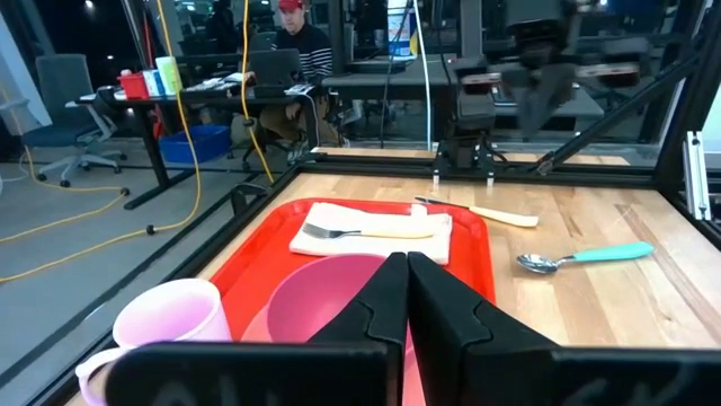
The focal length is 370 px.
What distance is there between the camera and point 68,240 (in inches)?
95.02

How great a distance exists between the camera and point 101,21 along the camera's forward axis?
11.955ft

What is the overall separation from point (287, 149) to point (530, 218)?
9.513 ft

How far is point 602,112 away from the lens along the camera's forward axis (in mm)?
936

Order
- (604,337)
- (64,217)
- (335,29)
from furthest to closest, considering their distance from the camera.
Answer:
(64,217) > (335,29) > (604,337)

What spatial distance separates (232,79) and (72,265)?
58.18 inches

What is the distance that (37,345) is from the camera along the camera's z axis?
1.596m

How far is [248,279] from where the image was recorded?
502 mm

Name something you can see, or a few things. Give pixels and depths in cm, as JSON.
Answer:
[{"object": "spoon", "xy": [580, 256], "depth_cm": 49.6}]

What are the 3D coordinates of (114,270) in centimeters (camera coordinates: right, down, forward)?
(-143.2, 36.1, 207.5)

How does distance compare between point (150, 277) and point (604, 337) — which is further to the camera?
point (150, 277)

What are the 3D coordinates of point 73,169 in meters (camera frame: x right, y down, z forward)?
(-2.896, -0.373, 3.605)

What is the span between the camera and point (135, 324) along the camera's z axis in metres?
0.323

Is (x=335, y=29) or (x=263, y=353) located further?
(x=335, y=29)

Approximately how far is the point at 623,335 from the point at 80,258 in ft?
8.911

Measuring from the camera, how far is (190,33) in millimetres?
3620

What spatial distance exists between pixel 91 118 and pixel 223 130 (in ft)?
4.143

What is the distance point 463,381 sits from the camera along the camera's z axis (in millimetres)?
59
